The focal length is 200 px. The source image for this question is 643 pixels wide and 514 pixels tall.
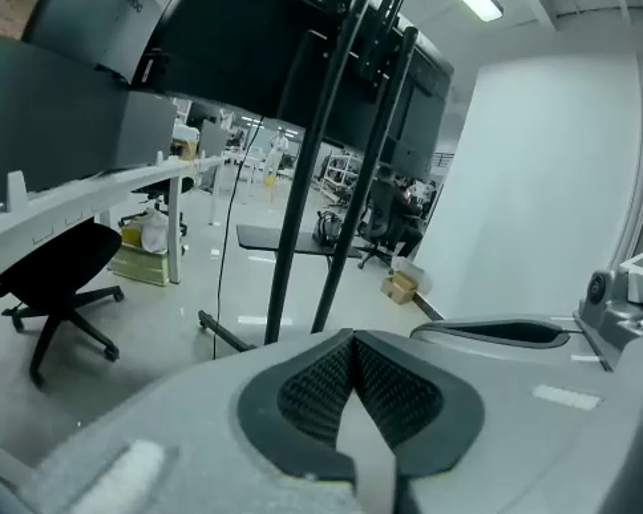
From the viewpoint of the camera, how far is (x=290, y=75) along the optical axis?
430 millimetres

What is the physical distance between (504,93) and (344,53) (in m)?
1.638

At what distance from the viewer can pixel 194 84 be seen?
0.356m

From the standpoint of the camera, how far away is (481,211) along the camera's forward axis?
117.3 centimetres

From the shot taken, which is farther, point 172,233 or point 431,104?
point 172,233

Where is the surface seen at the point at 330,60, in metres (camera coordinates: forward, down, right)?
(0.377, -0.506, 0.005)

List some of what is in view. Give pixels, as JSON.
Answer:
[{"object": "cable", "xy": [223, 243]}]

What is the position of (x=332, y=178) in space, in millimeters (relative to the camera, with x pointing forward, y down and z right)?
(4750, -1960, 255)

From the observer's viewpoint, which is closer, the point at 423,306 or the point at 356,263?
the point at 423,306

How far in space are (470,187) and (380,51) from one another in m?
1.319

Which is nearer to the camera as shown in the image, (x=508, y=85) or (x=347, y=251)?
(x=347, y=251)

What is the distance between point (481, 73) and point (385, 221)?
1760 mm

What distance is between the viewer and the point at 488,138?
3.531 feet

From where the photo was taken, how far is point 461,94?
1.875m

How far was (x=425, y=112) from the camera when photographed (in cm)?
66.1

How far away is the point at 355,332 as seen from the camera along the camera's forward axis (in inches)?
4.10

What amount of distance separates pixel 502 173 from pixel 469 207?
1.205ft

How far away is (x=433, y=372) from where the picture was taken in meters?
0.063
